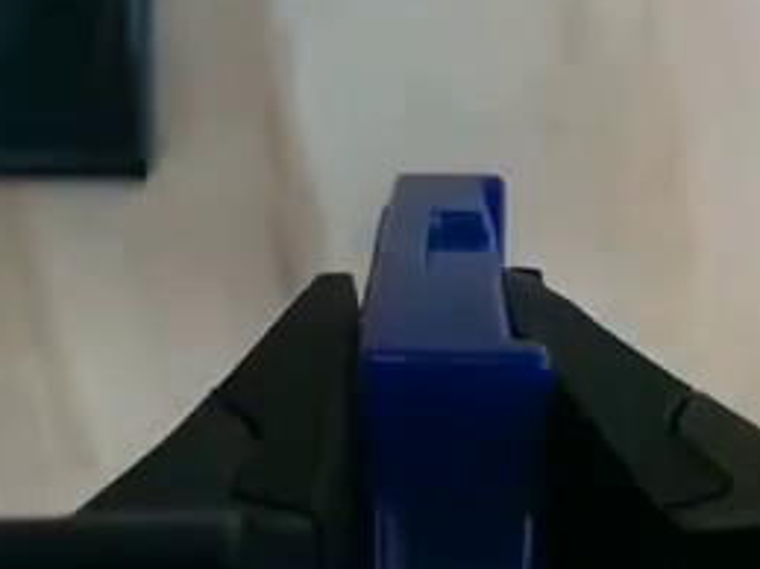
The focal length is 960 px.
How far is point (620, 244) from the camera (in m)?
0.167
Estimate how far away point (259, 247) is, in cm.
16.2
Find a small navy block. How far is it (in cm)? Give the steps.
Location: (444, 373)
Endpoints: (365, 435), (544, 435)
Span in the image = 544 - 365 = 179 px
True span ≈ 1.4 cm
Depth = focal length * true span / span in the image = 960 * 1.4 / 179 = 7.5 cm
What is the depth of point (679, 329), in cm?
17.0
